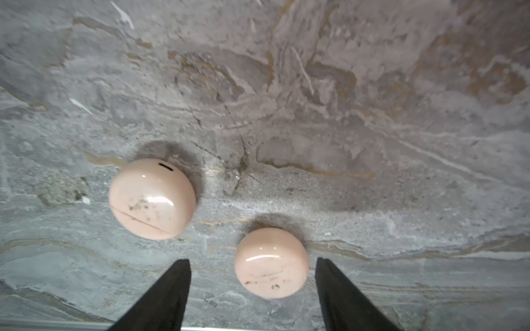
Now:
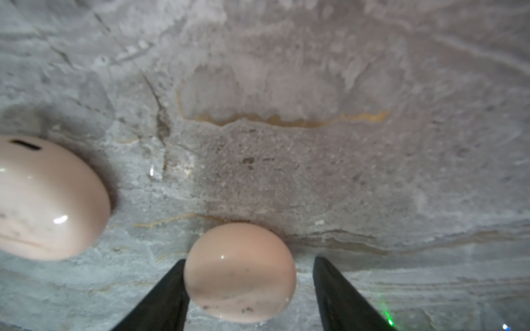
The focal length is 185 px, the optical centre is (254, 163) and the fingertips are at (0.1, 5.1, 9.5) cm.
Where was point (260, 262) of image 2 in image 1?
[288, 254]
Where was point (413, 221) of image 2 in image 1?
[386, 239]
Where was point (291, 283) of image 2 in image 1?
[305, 273]
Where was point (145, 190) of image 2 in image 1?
[218, 200]
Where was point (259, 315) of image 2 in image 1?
[282, 292]
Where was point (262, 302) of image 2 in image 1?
[287, 281]
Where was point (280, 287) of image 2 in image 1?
[299, 273]
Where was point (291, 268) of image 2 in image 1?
[306, 263]
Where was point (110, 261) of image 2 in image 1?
[172, 247]
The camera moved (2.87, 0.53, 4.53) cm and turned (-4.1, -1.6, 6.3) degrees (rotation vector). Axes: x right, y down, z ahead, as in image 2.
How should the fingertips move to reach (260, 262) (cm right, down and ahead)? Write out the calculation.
In image 1: (288, 254)
Lens distortion: small
Without the rotation = (288, 254) rotated by (4.1, 1.6, -6.3) degrees = (301, 234)
Shift in x = 301 - 260 = 41 px
Pixels from centre = 301 - 254 = 47 px
Depth = (focal length * move right - pixels from centre * move ahead) / shift = (185 * 2.87 - 47 * 4.53) / 41 = (530.95 - 212.91) / 41 = 318.04 / 41 = 7.8 cm
Right of the camera: about 0.3 cm
Down from the camera: about 3.9 cm
From the fingertips = (right, down, depth) - fingertips = (0.3, 3.9, 7.8) - (0.1, 5.1, 9.5) = (0.2, -1.2, -1.7) cm
Between the fingers? no
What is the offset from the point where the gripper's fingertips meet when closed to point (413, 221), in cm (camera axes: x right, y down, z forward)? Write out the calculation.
In image 1: (386, 239)
Lens distortion: small
Without the rotation = (386, 239) rotated by (4.1, 1.6, -6.3) degrees = (398, 210)
Shift in x = 398 - 413 = -15 px
Pixels from centre = 398 - 254 = 144 px
Depth = (focal length * move right - pixels from centre * move ahead) / shift = (185 * 2.87 - 144 * 4.53) / (-15) = (530.95 - 652.32) / (-15) = -121.37 / (-15) = 8.1 cm
Right of the camera = (x - centre x) * depth / focal length = (413 - 254) * 8.1 / 185 = 7.0 cm
Down from the camera = (y - centre y) * depth / focal length = (221 - 163) * 8.1 / 185 = 2.5 cm
From the fingertips = (right, down, depth) - fingertips = (7.0, 2.5, 8.1) - (0.1, 5.1, 9.5) = (6.9, -2.6, -1.4) cm
Between the fingers? no
